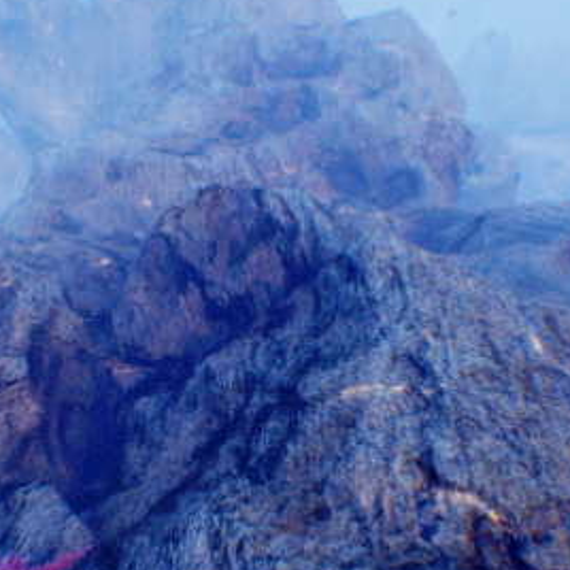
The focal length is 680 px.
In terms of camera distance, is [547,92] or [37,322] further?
[547,92]

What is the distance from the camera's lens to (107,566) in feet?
11.8

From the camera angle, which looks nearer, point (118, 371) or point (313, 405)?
point (313, 405)

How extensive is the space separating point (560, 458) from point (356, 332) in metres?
1.48

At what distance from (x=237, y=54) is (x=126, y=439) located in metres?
8.79

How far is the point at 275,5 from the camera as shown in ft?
55.5

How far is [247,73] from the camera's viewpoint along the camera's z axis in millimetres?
12300

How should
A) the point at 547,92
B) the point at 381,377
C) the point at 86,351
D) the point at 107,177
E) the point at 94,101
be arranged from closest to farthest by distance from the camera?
the point at 381,377, the point at 86,351, the point at 107,177, the point at 94,101, the point at 547,92

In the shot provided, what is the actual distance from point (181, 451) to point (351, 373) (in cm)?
138

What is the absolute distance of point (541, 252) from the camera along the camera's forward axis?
717cm

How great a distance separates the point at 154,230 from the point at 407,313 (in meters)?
3.02

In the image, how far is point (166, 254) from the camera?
258 inches

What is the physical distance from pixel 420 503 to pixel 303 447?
2.61 feet

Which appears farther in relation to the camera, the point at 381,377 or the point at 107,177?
the point at 107,177

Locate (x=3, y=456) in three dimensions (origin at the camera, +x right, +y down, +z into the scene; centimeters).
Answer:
(-223, 135, 503)

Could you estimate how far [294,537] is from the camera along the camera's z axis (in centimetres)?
329

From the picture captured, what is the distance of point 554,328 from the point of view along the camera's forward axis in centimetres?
502

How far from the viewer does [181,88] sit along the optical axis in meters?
12.2

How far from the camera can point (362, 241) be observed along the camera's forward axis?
5.17 metres

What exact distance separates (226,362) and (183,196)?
193 centimetres

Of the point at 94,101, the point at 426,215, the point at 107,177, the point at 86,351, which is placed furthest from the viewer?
the point at 94,101

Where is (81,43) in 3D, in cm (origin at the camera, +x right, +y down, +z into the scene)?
(-535, -610, 1841)

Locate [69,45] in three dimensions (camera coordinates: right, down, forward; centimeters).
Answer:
(-571, -609, 1850)
